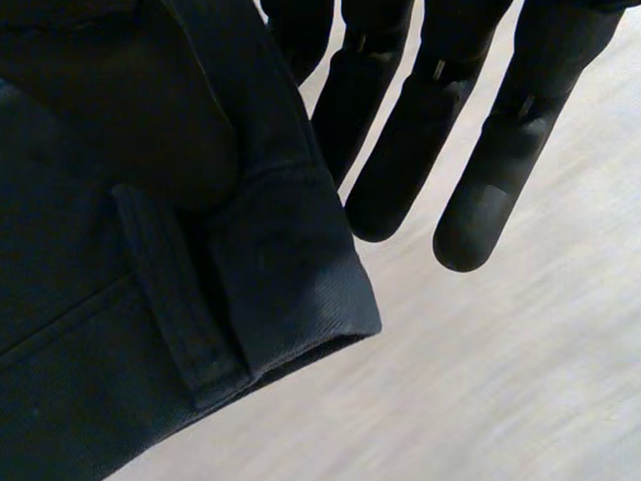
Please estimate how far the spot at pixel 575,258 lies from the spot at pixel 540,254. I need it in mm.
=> roughly 41 millimeters
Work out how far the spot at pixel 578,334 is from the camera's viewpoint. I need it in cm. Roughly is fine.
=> Approximately 56 centimeters.
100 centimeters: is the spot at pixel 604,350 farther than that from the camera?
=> no
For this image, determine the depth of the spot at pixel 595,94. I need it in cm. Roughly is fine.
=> It's about 60 centimeters away.
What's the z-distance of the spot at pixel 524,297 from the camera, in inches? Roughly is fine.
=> Somewhere near 22 inches.
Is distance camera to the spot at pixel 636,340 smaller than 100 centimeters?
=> yes
